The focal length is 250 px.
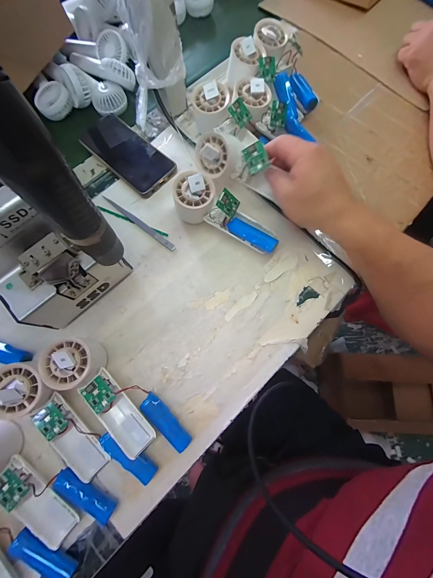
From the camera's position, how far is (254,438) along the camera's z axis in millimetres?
375

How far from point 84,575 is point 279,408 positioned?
31.3 centimetres

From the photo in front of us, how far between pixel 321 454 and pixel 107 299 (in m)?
0.402

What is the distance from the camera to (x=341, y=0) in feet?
1.656

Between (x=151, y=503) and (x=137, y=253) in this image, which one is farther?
(x=137, y=253)

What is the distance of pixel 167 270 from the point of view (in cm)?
36.3

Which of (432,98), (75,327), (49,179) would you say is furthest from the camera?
(432,98)

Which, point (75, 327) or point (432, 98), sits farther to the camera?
point (432, 98)

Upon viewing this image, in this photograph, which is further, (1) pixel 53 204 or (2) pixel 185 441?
(2) pixel 185 441

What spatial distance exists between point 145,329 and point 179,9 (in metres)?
0.629

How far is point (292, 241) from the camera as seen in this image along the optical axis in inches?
14.59

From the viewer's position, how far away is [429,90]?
0.427 metres

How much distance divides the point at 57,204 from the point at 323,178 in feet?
0.865

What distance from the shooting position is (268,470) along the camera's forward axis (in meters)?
0.346

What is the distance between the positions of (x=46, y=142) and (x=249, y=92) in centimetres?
34.9

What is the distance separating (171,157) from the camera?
1.373 ft

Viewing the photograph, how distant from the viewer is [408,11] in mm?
509

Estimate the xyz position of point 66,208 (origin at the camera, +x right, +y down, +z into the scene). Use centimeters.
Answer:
(-10.9, -5.9, 18.1)

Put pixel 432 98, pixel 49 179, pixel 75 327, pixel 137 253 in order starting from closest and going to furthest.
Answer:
pixel 49 179 → pixel 75 327 → pixel 137 253 → pixel 432 98

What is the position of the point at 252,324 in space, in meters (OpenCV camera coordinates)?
(0.049, 0.048, 0.342)

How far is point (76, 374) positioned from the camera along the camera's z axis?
0.912ft

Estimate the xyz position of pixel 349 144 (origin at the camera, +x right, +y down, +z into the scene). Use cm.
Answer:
(22.4, -24.2, 41.8)

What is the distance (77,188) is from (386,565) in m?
0.357
